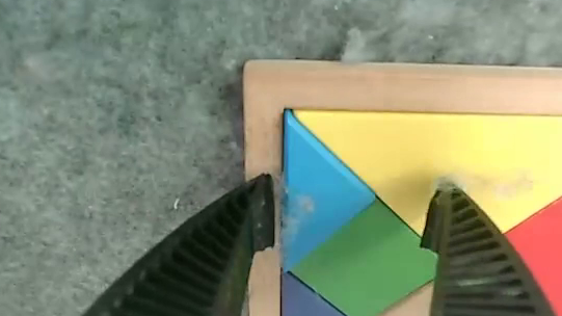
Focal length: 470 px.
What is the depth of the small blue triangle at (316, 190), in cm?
12.4
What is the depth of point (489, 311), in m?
0.083
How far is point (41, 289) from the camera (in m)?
0.148
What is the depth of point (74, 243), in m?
0.140
